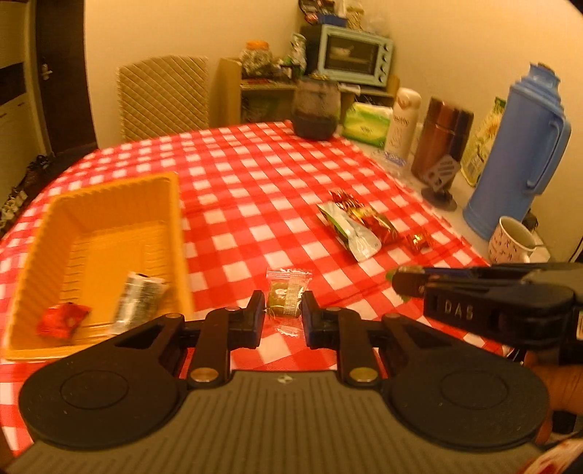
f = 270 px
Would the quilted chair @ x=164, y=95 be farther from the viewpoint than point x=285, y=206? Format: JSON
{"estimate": true}
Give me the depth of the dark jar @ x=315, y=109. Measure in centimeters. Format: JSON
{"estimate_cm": 63.5}
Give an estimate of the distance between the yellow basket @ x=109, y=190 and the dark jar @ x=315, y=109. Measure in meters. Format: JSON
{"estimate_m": 0.510}
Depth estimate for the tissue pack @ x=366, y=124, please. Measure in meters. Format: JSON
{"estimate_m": 0.704}
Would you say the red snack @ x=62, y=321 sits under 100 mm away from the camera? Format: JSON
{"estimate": false}
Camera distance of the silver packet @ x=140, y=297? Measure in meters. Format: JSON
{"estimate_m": 0.256}
